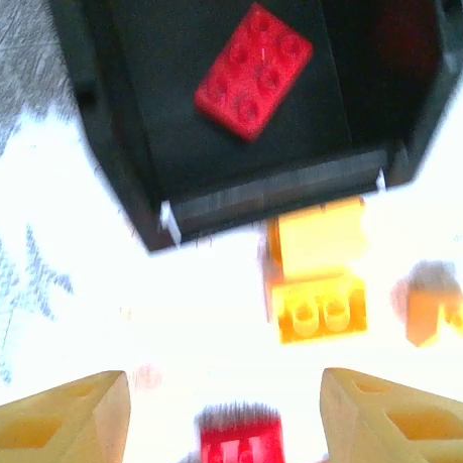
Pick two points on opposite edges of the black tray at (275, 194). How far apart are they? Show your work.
True size ≈ 12.3 cm
Edges: (83, 126), (437, 126)
Size in the image = 437 − 83 = 354 px
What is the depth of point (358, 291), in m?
0.194
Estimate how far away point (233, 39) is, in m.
0.170
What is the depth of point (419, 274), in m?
0.219
